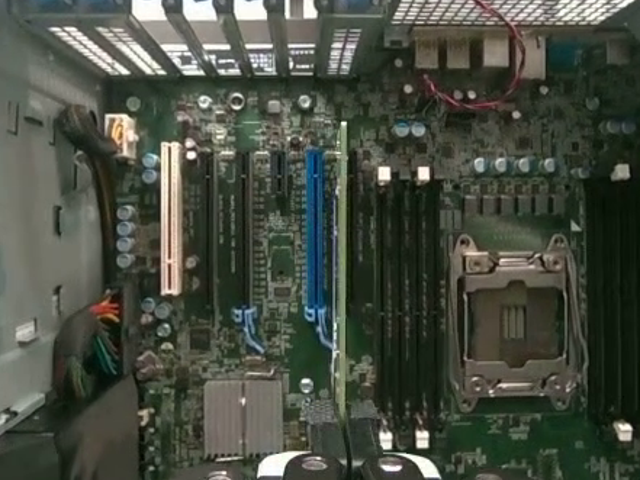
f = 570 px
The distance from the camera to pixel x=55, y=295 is 10.8 inches.
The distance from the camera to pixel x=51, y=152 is 10.4 inches.
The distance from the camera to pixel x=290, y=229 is 13.1 inches.
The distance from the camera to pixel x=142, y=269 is 13.0 inches.
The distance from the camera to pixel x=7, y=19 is 8.6 inches.
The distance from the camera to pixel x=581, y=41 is 12.5 inches.
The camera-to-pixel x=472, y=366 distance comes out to 13.2 inches.
